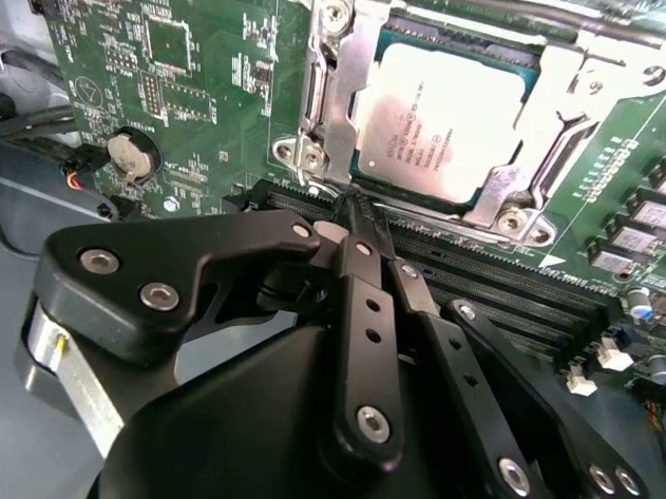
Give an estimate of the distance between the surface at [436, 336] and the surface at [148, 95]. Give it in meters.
0.137 meters
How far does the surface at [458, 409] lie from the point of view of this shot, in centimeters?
7.8 centimeters
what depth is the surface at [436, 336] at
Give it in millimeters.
97 millimeters
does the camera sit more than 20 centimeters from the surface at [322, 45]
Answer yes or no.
no
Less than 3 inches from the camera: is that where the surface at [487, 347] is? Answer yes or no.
no
